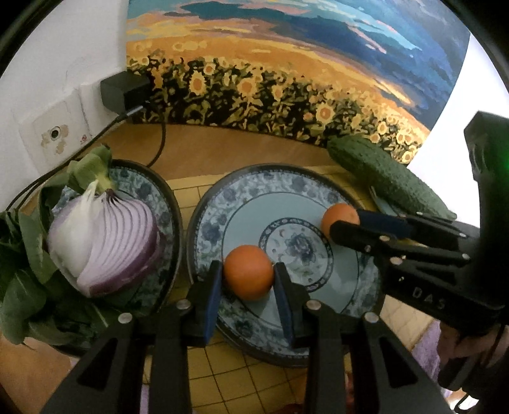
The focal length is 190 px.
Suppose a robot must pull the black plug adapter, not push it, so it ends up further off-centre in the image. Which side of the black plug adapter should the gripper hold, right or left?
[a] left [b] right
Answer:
[a]
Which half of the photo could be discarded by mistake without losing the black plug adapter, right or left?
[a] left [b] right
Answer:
[b]
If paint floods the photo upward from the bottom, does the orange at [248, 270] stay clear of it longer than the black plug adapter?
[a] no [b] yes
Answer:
[a]
